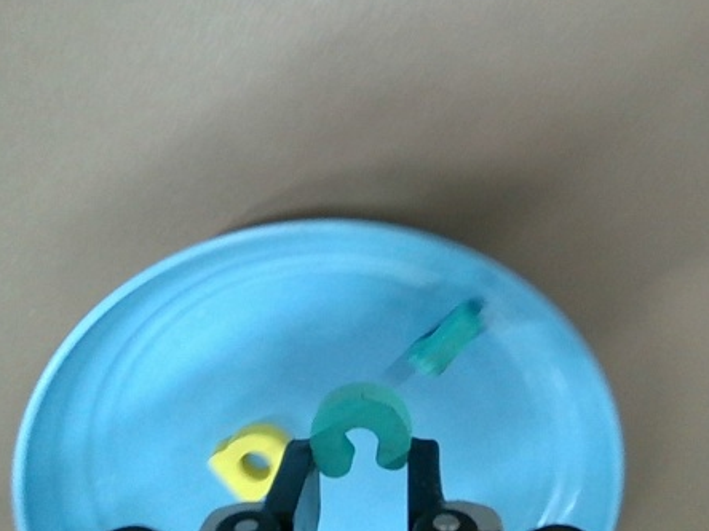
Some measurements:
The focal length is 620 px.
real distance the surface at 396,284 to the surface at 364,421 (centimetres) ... 6.2
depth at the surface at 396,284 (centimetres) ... 20.0
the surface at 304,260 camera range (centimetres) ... 19.6
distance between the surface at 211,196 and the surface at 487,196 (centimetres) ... 8.8
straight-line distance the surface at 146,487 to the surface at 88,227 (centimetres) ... 9.3
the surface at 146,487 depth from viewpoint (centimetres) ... 22.4
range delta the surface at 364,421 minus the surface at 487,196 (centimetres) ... -5.1
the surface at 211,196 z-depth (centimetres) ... 19.8
